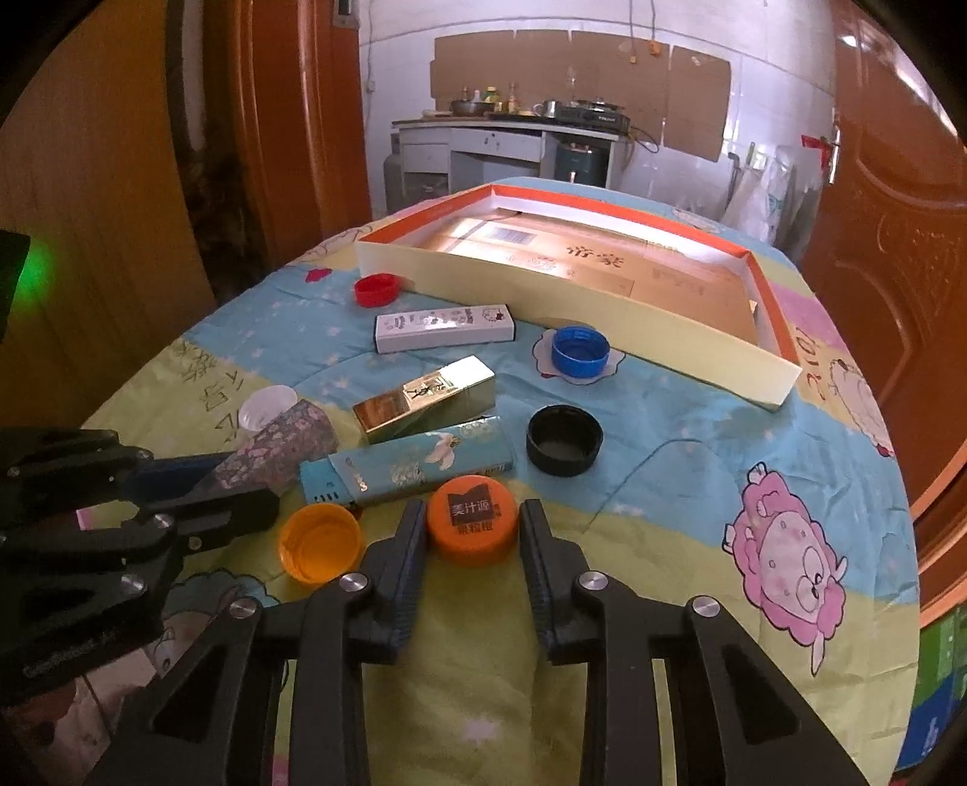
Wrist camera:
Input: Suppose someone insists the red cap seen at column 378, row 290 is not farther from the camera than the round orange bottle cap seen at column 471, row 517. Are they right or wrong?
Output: Wrong.
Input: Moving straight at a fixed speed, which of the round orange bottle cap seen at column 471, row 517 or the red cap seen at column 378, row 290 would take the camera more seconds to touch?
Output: The red cap.
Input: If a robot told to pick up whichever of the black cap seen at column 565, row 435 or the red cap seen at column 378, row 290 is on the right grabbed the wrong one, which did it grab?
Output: The red cap.
